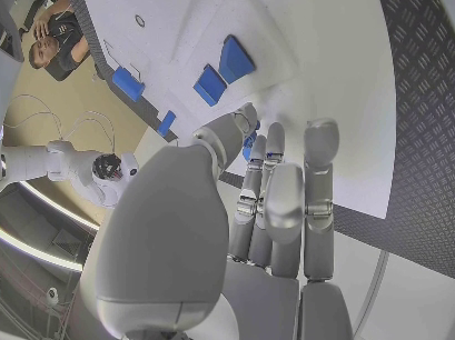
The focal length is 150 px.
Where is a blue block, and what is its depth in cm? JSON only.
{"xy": [236, 62], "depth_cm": 8.1}
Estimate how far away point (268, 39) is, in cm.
6.8
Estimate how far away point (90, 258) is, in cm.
97.1
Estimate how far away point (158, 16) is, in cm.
9.0
